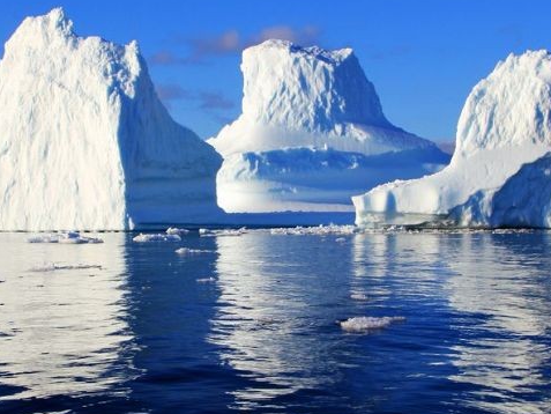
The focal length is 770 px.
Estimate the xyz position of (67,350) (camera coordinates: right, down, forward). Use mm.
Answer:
(-2539, 1757, 9339)

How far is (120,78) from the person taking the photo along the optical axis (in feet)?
157

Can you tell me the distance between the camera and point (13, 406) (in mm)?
6799

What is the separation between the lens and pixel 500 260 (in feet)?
76.2

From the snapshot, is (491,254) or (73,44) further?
(73,44)

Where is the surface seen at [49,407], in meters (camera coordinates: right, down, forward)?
(-2.00, 1.77, 6.77)

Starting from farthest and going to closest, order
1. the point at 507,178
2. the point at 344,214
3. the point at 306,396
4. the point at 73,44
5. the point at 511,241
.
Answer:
the point at 344,214 > the point at 73,44 > the point at 507,178 > the point at 511,241 > the point at 306,396

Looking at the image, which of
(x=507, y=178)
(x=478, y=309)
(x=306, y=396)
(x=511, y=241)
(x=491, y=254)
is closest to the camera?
(x=306, y=396)

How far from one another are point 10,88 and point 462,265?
129ft

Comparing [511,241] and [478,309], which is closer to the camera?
[478,309]

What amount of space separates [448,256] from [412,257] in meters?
1.15

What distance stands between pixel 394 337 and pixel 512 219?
3544 cm

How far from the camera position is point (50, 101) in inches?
1952

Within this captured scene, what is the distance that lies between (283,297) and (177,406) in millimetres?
7787

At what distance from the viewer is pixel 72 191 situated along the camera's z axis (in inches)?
1865

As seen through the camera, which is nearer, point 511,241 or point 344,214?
point 511,241

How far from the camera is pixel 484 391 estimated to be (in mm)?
7405

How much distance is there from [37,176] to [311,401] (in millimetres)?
44606

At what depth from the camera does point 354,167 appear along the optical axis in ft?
251

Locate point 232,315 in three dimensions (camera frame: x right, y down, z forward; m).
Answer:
(-0.68, 1.72, 12.28)

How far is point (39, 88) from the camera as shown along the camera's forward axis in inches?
1963

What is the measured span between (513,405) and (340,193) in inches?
2666

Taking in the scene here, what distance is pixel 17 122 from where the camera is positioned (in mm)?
50159
